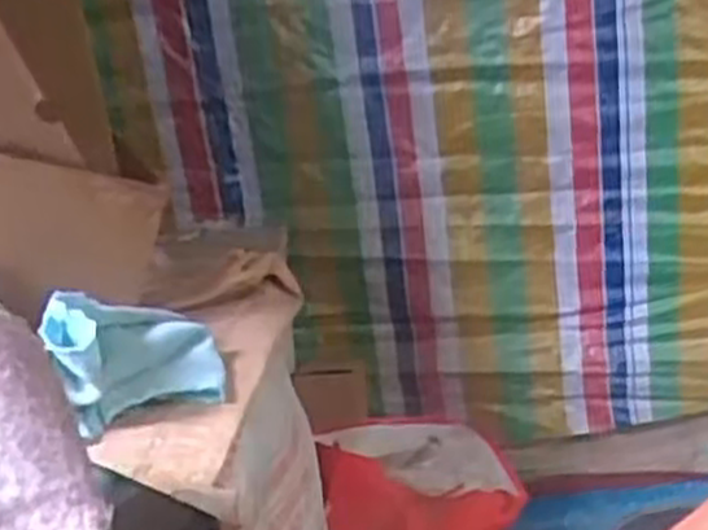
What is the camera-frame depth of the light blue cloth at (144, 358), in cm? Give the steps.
Edges: (54, 364), (225, 364)
Actual size parallel to the image plane ≈ 12.0 cm
Size in pixels = 225 - 54 = 171 px
Focal length ≈ 1010 px
Distance from the camera = focal length · actual size / size in pixels = 1010 · 12.0 / 171 = 70.9 cm
